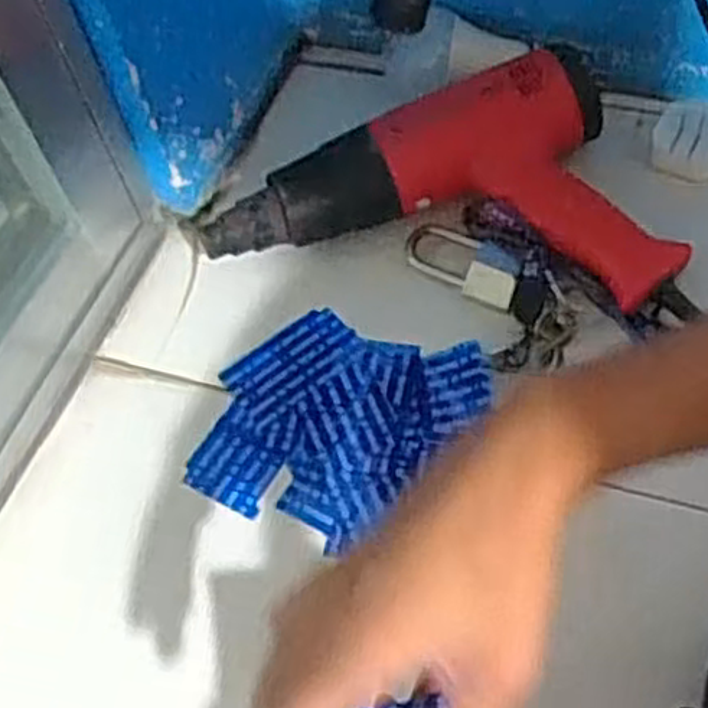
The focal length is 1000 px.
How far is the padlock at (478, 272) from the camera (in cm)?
64.0
